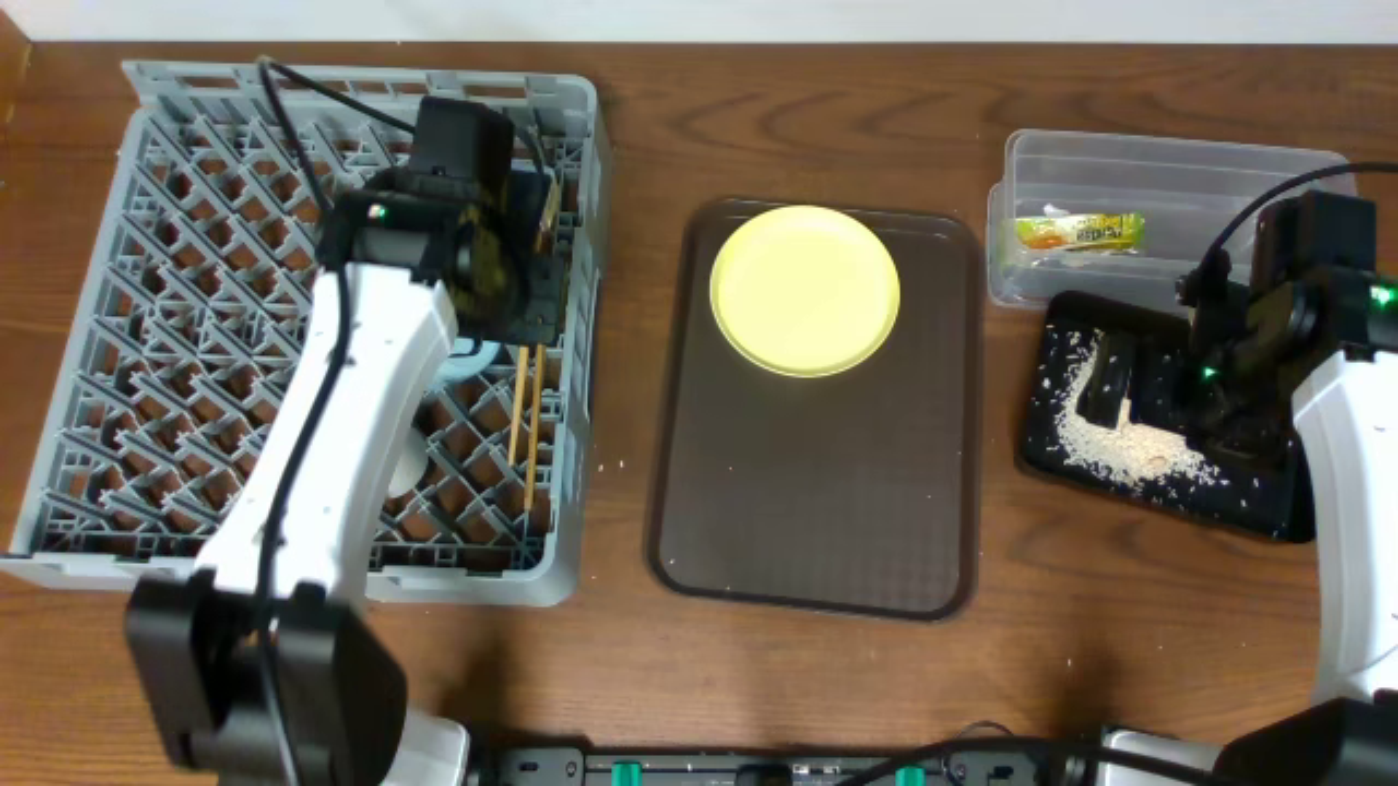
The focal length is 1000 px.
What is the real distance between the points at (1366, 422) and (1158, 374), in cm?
20.7
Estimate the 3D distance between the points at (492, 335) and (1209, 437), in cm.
49.2
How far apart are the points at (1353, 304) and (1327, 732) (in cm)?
21.7
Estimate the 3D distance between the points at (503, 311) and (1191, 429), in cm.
46.5
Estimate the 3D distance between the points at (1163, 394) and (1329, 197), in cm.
15.7
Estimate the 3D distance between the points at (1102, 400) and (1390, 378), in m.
0.224
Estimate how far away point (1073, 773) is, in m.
0.700
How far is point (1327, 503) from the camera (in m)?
0.483
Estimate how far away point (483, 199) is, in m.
0.606
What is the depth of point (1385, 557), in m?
0.435
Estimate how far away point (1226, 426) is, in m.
0.637
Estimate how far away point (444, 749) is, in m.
0.655
